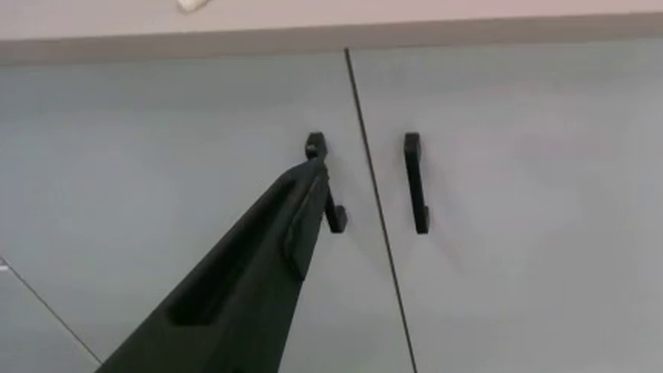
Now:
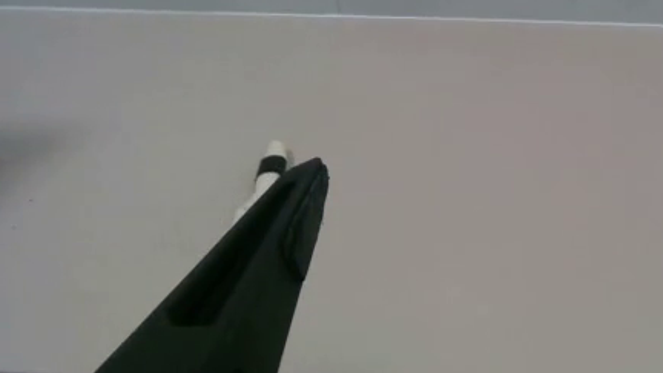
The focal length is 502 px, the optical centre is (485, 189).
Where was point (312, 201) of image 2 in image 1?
on the gripper
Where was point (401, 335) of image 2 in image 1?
[352, 2]
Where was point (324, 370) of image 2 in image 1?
[286, 18]
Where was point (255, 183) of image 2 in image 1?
out of view
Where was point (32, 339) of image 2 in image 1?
[22, 26]
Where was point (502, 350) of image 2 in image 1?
[438, 2]
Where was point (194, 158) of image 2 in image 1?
out of view
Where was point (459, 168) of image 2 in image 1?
out of view
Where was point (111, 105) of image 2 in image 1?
out of view
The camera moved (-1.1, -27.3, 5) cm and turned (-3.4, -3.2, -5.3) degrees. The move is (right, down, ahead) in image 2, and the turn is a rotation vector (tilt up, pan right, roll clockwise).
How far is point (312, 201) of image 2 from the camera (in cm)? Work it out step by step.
Same point in image 1: it moves with the camera, so can't triangulate
Depth ≈ 11.1 cm
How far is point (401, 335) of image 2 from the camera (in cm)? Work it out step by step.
Same point in image 1: (352, 2)
Lens distortion: small
With the camera's turn undone = (352, 2) rotated by (3.4, 3.2, 5.3) degrees = (398, -41)
Shift in y = -41 − 335 = -376 px
Pixels from centre = -41 − 189 = -230 px
Depth = (focal length × move down − pixels from centre × move ahead) ÷ shift = (502 × (-27.3) − (-230) × 5) ÷ (-376) = (-13704.6 − (-1150)) ÷ (-376) = -12554.6 ÷ (-376) = 33.4 cm
